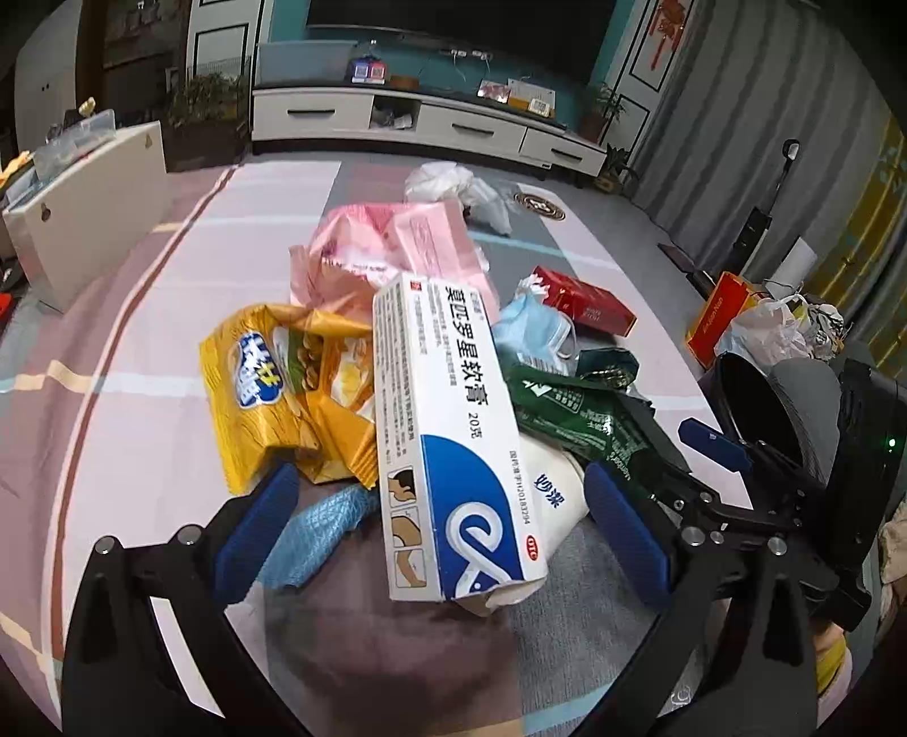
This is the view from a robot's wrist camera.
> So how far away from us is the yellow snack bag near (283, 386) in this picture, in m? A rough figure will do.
0.13 m
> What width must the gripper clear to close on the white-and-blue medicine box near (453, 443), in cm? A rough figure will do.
5 cm
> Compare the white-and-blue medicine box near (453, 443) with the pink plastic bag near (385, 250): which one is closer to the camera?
The white-and-blue medicine box
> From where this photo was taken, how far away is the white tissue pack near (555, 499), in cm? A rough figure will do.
15 cm
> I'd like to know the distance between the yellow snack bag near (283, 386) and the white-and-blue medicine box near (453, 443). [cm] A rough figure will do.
7 cm
